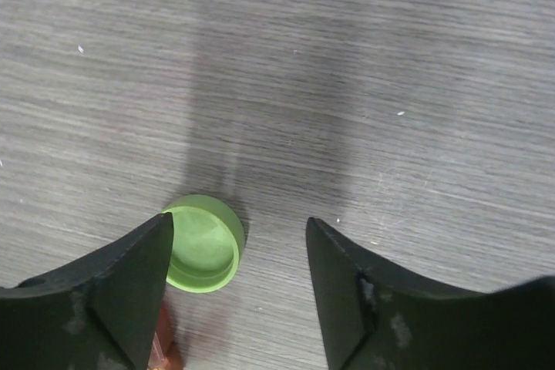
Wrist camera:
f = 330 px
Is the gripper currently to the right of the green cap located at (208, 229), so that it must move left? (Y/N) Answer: Y.
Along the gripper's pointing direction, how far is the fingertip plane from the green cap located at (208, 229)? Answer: The green cap located at (208, 229) lies ahead of the gripper tips, along the gripper axis, by 0.5 inches.
